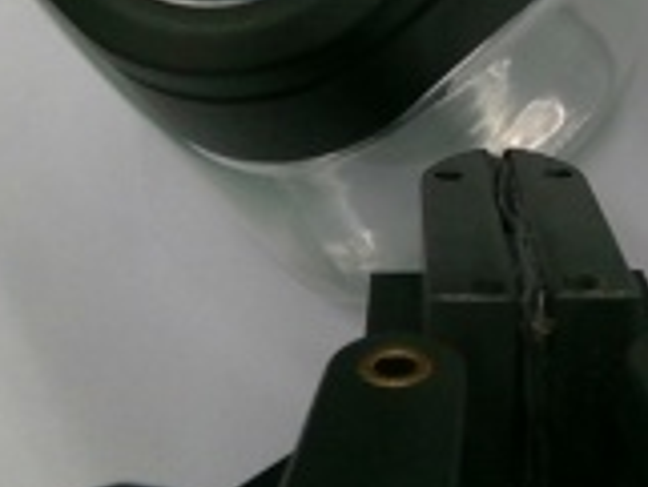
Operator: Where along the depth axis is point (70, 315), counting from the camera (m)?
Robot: 0.157 meters
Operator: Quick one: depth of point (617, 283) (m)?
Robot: 0.077 meters
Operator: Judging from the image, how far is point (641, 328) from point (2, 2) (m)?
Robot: 0.150 meters
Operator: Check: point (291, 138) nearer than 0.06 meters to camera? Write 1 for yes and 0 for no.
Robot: 0
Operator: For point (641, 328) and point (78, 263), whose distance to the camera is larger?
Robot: Point (78, 263)
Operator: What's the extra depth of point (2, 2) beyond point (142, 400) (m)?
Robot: 0.029 meters
